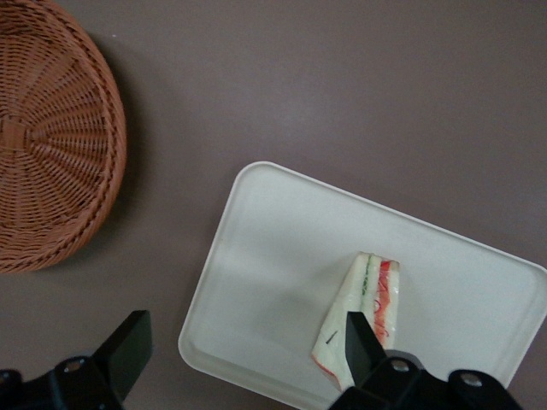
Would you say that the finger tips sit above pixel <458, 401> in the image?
Yes.
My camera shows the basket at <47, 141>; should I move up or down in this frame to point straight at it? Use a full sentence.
In the camera picture, the jaws need to travel toward the basket at <47, 141> by going up.
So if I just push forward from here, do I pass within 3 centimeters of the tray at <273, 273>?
no
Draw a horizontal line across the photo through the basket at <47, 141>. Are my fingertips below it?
Yes.
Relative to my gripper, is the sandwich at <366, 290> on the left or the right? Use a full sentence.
In this image, the sandwich at <366, 290> sits on the gripper's right.
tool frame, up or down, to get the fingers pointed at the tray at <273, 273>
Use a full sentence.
To aim directly at the tray at <273, 273>, the end effector must shift, in its own frame, down.
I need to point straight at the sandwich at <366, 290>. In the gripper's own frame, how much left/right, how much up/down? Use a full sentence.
In the end effector's frame, pointing the fingers straight at the sandwich at <366, 290> calls for a shift of 10.8 centimeters right and 6.3 centimeters down.
